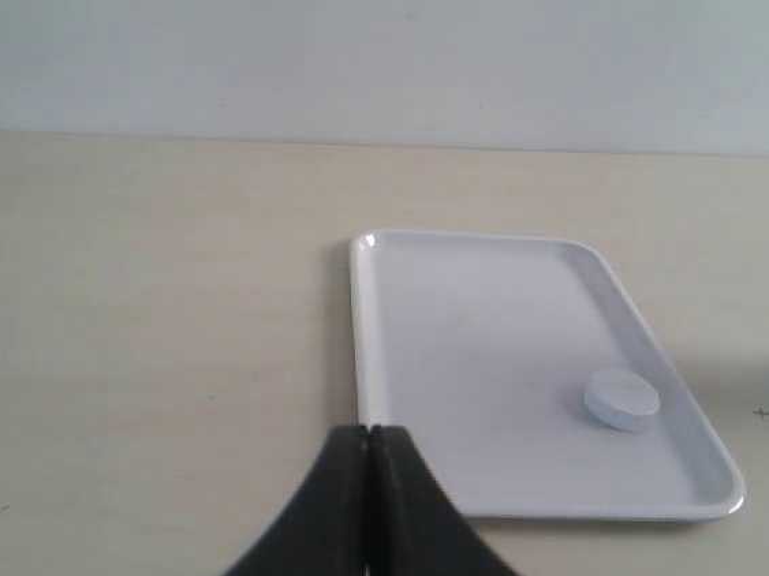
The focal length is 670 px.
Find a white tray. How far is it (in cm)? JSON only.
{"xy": [484, 333], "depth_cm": 42.6}
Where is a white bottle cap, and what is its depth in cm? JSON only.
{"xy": [618, 395], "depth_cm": 37.2}
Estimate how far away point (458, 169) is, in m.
0.636
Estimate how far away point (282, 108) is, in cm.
62.2
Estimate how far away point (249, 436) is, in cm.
33.9
